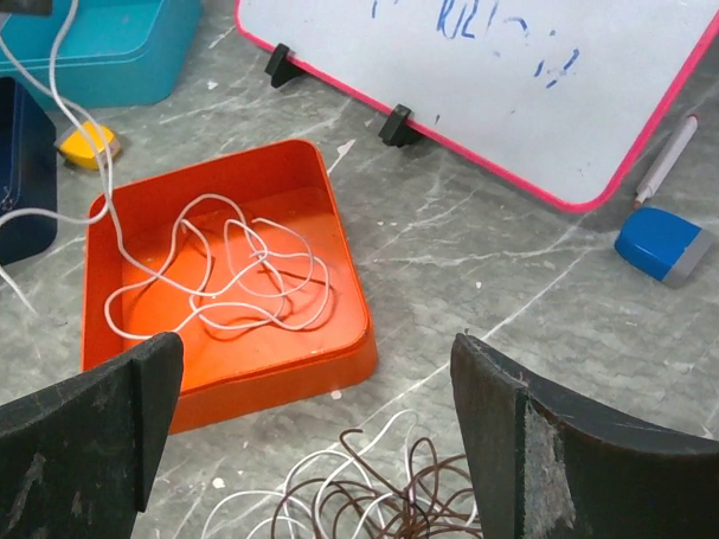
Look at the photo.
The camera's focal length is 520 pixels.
Q: How much more must the gripper move forward for its fingers to be level with the orange tray located at column 309, row 364? I need it in inches. Use a full sentence.
A: Along the tool axis, the orange tray located at column 309, row 364 sits beyond the tool tip by 3.1 in.
Q: Please say distance from gripper finger tip until the marker located at column 682, row 135. I need it in inches. Use a full sentence.
A: The distance separating the marker located at column 682, row 135 from the fingertips is 16.0 in.
Q: Give the horizontal offset in the image from the fingertips to the blue eraser located at column 662, row 243. I need it in inches. Use a full sentence.
A: Laterally, the blue eraser located at column 662, row 243 lies away from the gripper tips by 9.0 in to the right.
Q: How far do the fingertips need to slide left or right to match up with the orange tray located at column 309, row 364? I need it in inches. Use a full sentence.
A: In the left-right direction, the orange tray located at column 309, row 364 is displaced from the claw by 0.4 in to the left.
